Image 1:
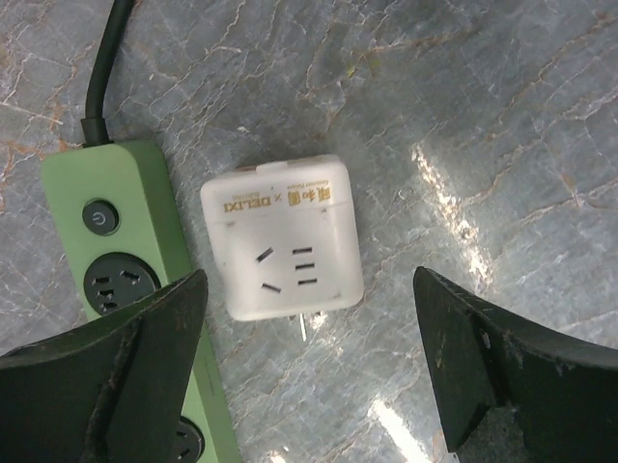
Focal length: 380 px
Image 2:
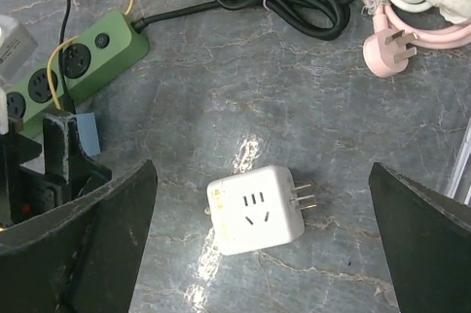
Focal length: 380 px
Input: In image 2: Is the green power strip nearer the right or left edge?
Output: left
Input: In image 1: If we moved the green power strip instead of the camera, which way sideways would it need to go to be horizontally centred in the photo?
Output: right
